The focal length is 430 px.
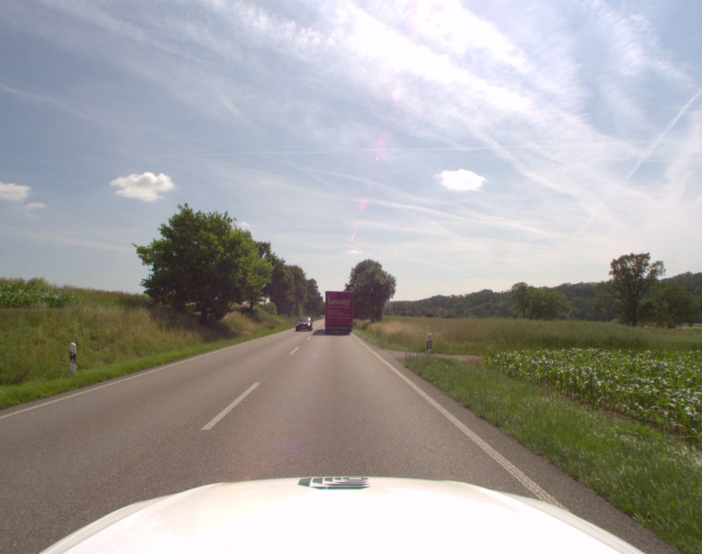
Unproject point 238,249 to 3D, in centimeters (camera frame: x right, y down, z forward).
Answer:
(-773, -182, 2901)

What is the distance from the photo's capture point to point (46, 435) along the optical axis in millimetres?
5336

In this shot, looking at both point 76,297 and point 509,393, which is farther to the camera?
point 76,297

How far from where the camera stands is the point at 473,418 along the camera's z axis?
6.42 meters

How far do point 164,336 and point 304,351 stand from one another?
8019 mm

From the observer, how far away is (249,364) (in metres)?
14.0

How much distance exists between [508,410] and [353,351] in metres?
12.9

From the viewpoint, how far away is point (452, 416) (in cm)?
640

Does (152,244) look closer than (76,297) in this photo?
No

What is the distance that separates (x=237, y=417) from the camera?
20.7ft

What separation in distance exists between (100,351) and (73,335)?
1.18 m

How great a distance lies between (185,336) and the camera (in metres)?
23.6

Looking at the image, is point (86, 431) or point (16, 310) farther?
point (16, 310)

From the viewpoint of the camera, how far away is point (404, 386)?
367 inches

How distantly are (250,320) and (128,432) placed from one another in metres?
43.8

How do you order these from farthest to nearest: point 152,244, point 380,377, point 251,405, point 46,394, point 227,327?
point 227,327, point 152,244, point 380,377, point 46,394, point 251,405

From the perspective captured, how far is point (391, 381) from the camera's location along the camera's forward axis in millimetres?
10099

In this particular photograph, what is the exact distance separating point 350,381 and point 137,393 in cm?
466

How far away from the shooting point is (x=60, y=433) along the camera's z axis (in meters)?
5.48

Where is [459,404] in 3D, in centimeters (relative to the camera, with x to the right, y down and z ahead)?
(185, 217, 731)

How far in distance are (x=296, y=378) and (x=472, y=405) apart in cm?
490

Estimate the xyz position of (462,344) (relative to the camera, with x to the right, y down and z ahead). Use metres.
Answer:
(5.80, 3.55, 22.66)

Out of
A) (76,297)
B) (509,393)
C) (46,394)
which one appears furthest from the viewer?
(76,297)
